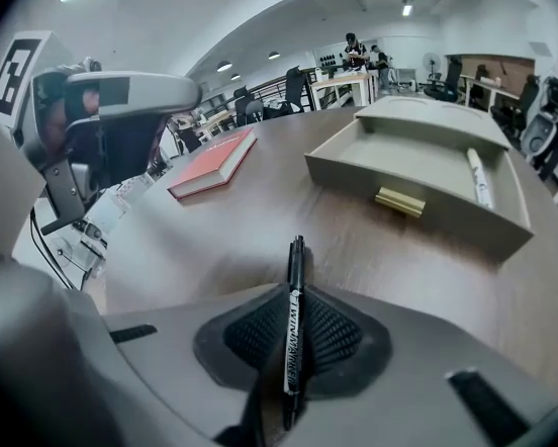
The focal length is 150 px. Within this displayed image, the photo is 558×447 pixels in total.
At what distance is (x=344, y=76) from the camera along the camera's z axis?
1596 mm

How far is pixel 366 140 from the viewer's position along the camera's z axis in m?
0.205

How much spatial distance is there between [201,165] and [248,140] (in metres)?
0.142

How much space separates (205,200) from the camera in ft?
0.915

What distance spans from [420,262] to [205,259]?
0.718ft

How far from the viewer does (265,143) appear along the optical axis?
0.377m

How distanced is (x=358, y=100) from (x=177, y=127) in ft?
11.415

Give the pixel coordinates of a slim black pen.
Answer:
[294,304]

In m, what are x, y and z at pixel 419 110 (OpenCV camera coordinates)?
(0.219, -0.178, 0.146)

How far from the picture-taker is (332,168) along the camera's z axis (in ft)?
0.505

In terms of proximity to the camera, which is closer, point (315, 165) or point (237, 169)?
point (315, 165)

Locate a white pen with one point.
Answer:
(476, 179)

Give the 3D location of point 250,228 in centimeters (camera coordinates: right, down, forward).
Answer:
(-3.5, 0.6, 18.6)

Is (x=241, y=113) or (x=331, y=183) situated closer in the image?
(x=331, y=183)

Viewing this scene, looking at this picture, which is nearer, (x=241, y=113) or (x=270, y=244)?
(x=270, y=244)

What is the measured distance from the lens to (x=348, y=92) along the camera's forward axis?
328.1 cm

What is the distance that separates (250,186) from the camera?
0.821 feet

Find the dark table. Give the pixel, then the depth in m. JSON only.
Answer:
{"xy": [223, 239], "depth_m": 0.191}

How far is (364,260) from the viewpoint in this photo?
11.2 cm

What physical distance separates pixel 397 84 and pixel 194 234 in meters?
6.273
